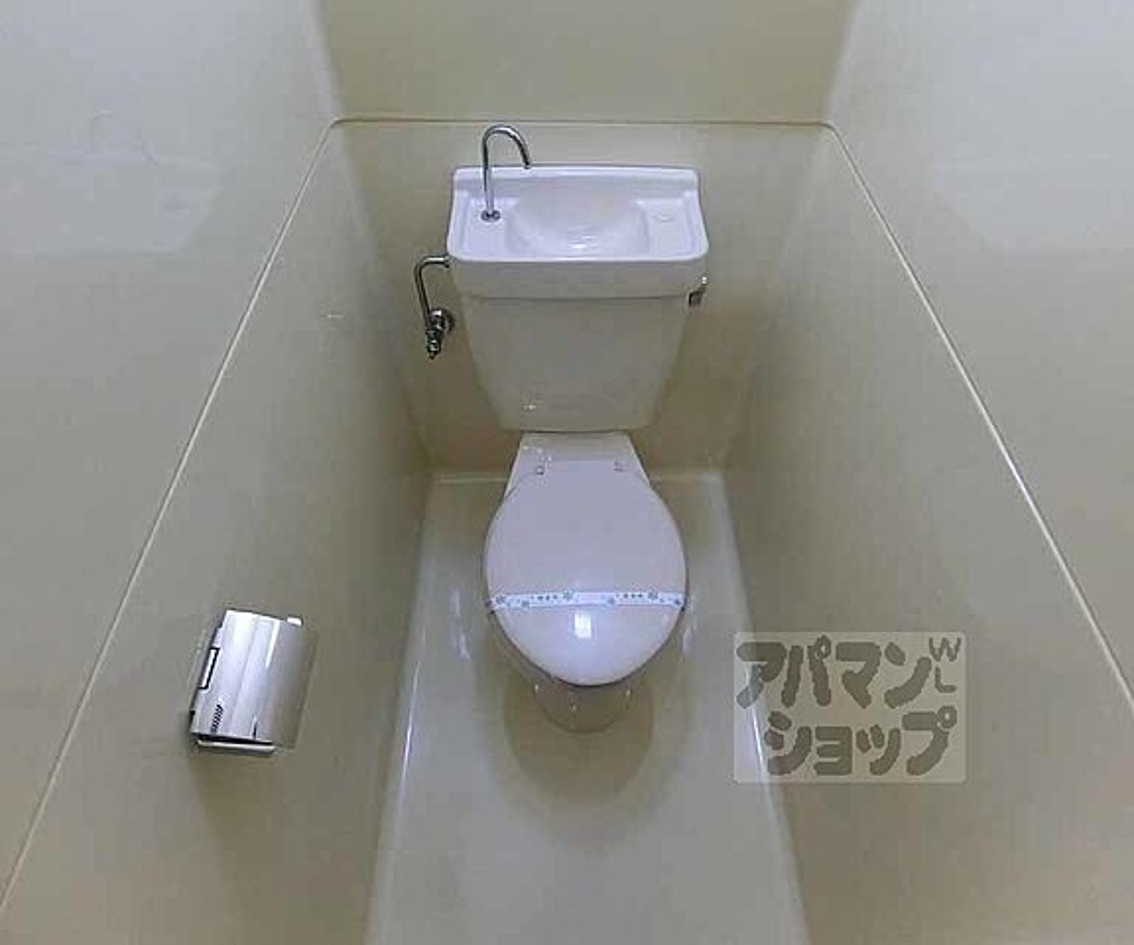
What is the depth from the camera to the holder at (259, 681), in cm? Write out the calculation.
Opposite edges: (263, 614), (238, 751)
Actual span across the view ≈ 14.9 cm
Span in pixels = √((263 − 238)² + (751 − 614)²) = 139 px
Focal length ≈ 650 px
Depth = focal length × actual span ÷ span in pixels = 650 × 14.9 ÷ 139 = 69.7 cm
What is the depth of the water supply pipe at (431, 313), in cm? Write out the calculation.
Opposite edges: (427, 255), (439, 356)
Actual span across the view ≈ 19.9 cm
Span in pixels = √((439 − 427)² + (356 − 255)²) = 102 px
Depth = focal length × actual span ÷ span in pixels = 650 × 19.9 ÷ 102 = 126.8 cm
